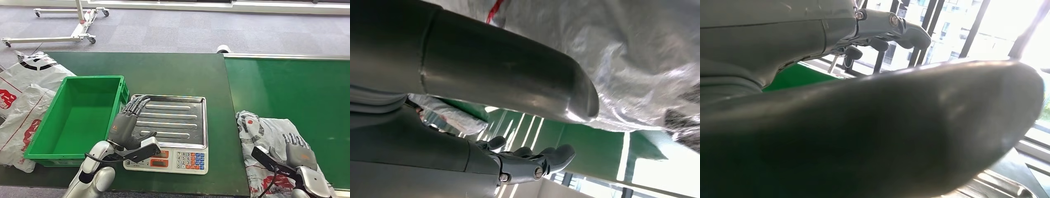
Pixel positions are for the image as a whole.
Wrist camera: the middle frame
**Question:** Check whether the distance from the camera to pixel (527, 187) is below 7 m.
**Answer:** yep

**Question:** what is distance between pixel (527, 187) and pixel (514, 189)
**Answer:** around 0.29 m

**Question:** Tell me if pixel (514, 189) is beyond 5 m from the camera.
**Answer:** nope

